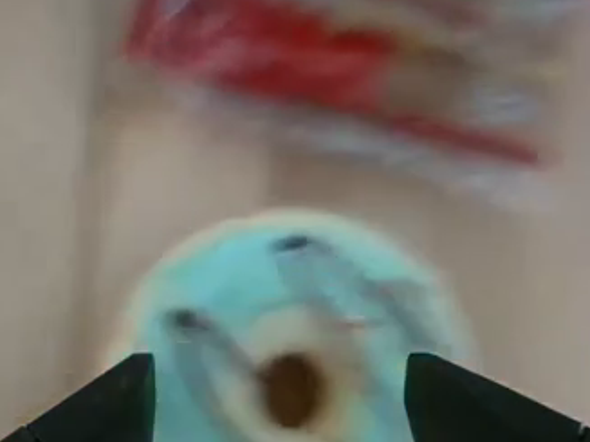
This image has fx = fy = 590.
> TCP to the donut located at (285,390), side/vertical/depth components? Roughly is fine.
0 cm to the right, 1 cm down and 1 cm forward
